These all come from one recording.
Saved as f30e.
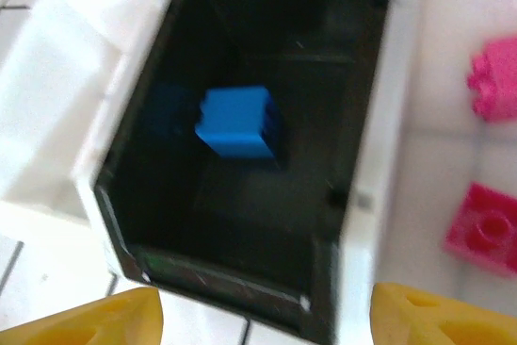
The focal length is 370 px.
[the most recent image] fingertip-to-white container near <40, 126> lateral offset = 6.3 inches left
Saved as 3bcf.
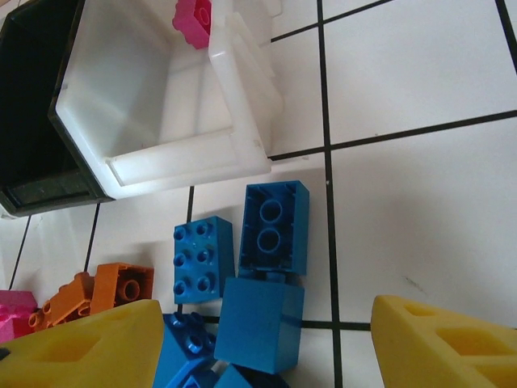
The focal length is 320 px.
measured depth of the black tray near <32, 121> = 11.3 inches
